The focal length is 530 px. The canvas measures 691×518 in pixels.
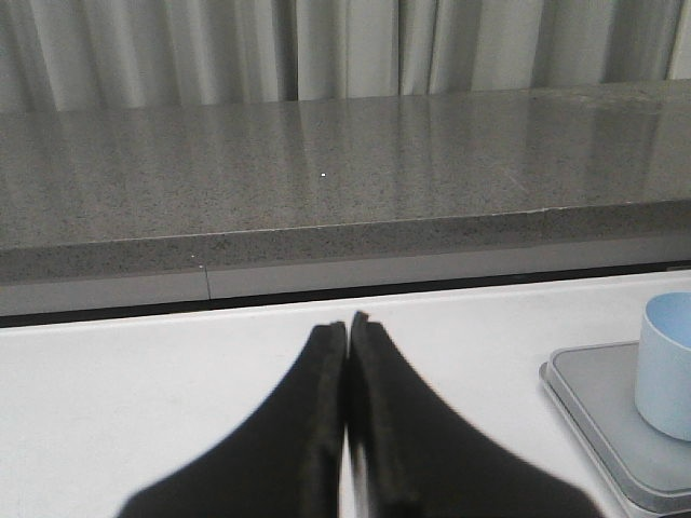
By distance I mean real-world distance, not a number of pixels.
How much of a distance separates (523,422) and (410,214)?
0.777 ft

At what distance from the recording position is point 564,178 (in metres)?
0.653

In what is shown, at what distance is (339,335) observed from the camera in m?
0.116

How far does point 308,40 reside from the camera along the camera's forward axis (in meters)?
1.070

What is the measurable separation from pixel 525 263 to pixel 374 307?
0.597ft

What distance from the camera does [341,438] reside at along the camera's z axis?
9.0 cm

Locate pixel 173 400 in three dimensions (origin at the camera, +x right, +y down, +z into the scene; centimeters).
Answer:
(-15.1, 14.5, 46.5)

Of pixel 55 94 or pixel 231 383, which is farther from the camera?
pixel 55 94

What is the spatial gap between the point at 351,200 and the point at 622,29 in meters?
0.885

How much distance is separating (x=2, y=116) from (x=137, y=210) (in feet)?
2.196

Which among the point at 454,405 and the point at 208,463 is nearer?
the point at 208,463

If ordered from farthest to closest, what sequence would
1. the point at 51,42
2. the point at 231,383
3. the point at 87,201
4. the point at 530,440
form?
the point at 51,42 → the point at 87,201 → the point at 231,383 → the point at 530,440

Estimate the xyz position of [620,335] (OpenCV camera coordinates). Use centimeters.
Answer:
(27.1, 9.9, 52.8)

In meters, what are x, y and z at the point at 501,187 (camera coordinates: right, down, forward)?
(0.185, -0.057, 0.633)

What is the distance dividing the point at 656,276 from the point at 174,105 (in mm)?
940

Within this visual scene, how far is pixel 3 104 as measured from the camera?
3.534ft

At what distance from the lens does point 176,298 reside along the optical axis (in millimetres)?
577

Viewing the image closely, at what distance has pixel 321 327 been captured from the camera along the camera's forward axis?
0.119m

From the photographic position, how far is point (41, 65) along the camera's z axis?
105.6cm

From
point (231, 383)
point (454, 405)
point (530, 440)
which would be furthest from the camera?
point (231, 383)

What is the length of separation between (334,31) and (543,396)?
2.861 feet

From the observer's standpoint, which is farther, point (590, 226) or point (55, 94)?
point (55, 94)

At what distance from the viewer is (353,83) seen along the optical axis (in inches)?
44.09
